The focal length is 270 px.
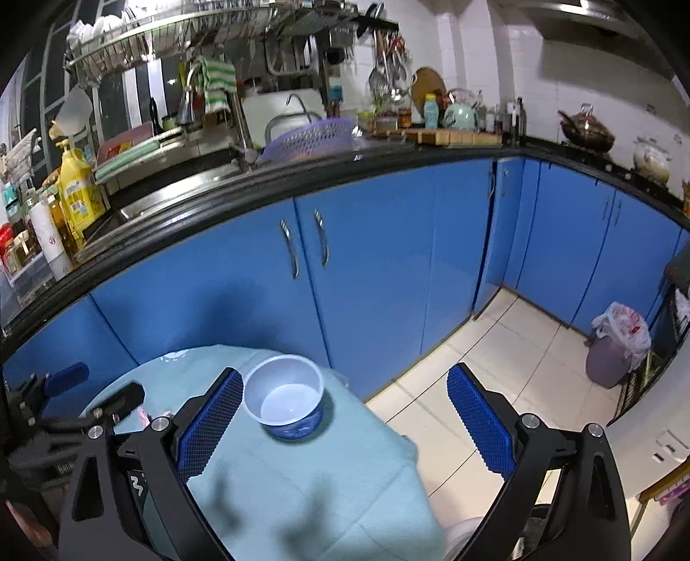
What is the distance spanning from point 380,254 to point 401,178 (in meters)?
0.178

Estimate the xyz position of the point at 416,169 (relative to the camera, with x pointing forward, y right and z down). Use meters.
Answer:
(0.543, 0.163, -0.281)

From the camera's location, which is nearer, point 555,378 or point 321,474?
point 321,474

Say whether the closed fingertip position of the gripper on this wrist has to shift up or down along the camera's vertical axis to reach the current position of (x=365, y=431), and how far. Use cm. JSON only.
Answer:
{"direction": "down", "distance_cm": 10.6}

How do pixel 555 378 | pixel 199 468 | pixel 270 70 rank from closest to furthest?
pixel 199 468 → pixel 270 70 → pixel 555 378

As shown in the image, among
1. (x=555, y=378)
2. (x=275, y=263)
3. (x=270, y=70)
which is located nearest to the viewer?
(x=275, y=263)

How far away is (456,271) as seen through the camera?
86.8cm

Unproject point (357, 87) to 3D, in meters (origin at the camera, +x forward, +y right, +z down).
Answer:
(0.864, 0.054, -0.858)

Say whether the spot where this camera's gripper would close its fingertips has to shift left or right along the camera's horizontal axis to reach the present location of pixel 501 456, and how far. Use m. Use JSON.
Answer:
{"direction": "right", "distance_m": 0.047}

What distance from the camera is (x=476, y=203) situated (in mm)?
765

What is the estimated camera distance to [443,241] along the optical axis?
73.2 centimetres

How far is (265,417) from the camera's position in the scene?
0.255 metres

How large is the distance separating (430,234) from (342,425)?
567 millimetres

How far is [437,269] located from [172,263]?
2.301ft

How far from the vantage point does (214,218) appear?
348 mm

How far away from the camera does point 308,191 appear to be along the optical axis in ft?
1.392

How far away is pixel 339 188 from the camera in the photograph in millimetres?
453

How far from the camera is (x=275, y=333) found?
0.518 metres

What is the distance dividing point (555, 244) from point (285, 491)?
133.0 cm

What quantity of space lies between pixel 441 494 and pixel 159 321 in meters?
0.852

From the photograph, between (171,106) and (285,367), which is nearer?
(285,367)

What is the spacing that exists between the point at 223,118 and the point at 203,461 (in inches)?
36.70

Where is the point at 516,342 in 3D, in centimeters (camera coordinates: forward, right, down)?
(101.9, 78.9, 22.5)

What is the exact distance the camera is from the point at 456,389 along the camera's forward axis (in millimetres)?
102

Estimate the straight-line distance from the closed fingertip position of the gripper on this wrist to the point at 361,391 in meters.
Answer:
0.776

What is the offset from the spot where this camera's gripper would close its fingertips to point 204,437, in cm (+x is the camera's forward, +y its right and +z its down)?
(-5.7, -4.9, 1.3)

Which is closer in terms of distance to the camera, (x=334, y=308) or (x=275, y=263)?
(x=275, y=263)
